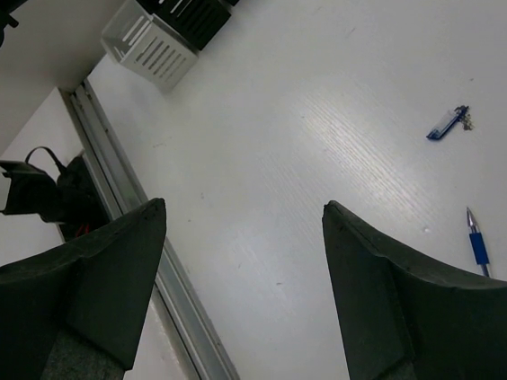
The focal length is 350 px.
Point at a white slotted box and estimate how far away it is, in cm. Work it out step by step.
Pixel: (139, 52)
Opposite edges: (130, 68), (164, 27)
Apparent size = √((164 − 130)² + (68 − 27)²) = 53 px
True size ≈ 7.7 cm
Depth = focal length × true size ÷ apparent size = 350 × 7.7 ÷ 53 = 50.8 cm
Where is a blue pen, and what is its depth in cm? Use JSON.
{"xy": [479, 250], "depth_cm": 32.7}
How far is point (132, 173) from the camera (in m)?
0.580
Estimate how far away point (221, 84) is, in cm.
53.0
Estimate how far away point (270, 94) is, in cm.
48.4
